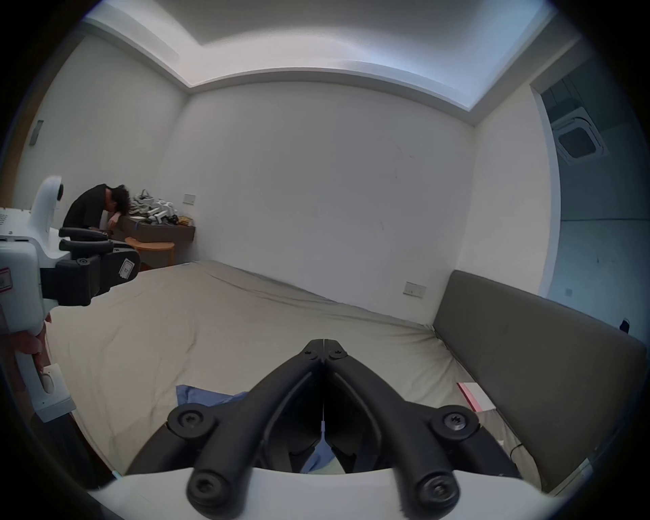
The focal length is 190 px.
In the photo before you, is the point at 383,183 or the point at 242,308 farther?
the point at 383,183

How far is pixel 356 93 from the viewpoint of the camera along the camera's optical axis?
1.256m

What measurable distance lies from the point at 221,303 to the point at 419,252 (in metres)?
1.369

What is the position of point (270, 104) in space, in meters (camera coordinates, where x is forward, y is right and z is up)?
(1.348, -0.509, 1.449)

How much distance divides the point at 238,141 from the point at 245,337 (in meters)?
1.640

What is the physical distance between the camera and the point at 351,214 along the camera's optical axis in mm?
1382

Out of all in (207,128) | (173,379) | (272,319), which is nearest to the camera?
(173,379)

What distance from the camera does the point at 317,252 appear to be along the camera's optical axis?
1.440 m

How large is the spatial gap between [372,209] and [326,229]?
14.69 inches

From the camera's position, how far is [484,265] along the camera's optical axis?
95.5 cm

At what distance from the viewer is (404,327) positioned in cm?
124.8

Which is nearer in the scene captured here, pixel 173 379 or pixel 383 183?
pixel 173 379

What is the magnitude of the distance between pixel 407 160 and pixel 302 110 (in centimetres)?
99.5

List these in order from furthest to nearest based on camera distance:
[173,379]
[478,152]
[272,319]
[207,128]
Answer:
[207,128], [478,152], [272,319], [173,379]

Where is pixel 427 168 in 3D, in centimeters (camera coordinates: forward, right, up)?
(126.8, 80.4, 72.5)

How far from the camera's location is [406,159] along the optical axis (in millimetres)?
1284

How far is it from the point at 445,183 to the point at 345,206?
0.844 meters

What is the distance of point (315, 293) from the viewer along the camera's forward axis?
1.473m

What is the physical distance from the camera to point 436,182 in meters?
1.270

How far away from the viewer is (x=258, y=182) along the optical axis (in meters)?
1.439

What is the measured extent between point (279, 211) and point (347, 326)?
0.978m

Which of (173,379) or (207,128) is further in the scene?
(207,128)

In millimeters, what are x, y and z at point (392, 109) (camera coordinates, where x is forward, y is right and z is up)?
(1240, 577, 1284)
